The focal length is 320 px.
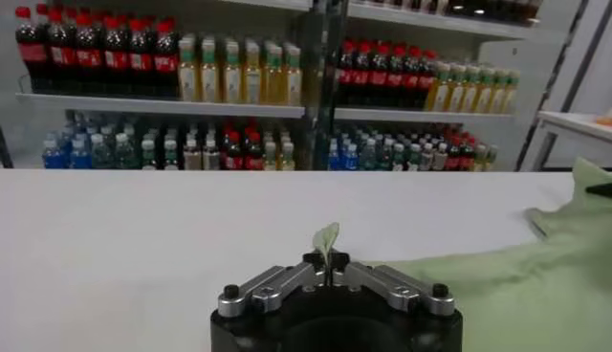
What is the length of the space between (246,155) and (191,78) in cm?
32.6

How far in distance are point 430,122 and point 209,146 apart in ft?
3.538

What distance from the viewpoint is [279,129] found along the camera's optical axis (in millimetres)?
1365

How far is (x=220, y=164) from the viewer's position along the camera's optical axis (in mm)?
1208

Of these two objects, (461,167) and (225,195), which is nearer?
(225,195)

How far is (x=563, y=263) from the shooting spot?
13.07 inches

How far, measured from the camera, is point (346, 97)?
1221mm

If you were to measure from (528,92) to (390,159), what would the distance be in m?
0.672

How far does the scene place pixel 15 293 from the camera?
242 millimetres

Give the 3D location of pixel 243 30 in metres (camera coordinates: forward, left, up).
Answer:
(1.289, 0.257, 0.618)

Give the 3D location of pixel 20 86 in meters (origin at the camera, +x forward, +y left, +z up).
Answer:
(0.959, 0.875, 0.289)

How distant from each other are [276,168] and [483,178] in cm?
83.6

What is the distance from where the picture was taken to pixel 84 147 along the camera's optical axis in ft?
3.460

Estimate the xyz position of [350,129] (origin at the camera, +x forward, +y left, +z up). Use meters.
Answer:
(1.447, -0.203, 0.235)

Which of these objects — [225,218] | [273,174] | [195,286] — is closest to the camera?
[195,286]

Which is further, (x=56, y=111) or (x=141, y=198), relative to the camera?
(x=56, y=111)

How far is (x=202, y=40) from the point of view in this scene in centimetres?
111.7

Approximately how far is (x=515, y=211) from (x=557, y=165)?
8.277ft

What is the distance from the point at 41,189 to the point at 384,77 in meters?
1.131

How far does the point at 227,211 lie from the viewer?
37.1 cm

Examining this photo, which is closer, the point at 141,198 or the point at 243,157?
the point at 141,198

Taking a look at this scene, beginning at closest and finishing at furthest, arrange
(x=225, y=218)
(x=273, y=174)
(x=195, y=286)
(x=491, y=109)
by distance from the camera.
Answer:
1. (x=195, y=286)
2. (x=225, y=218)
3. (x=273, y=174)
4. (x=491, y=109)

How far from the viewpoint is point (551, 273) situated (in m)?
0.318
